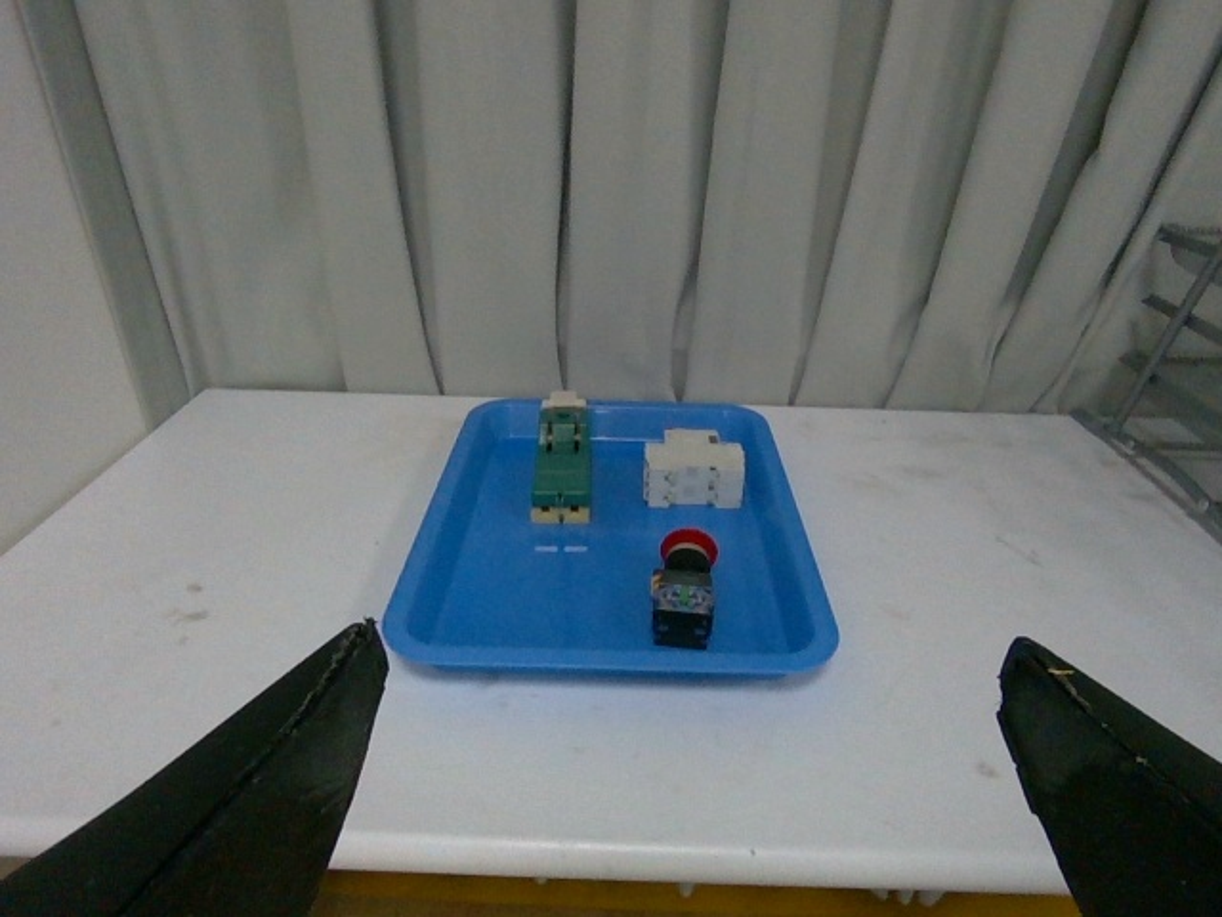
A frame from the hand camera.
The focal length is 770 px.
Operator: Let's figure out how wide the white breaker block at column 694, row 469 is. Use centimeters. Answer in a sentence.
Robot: The real-world width of the white breaker block at column 694, row 469 is close to 7 centimeters.
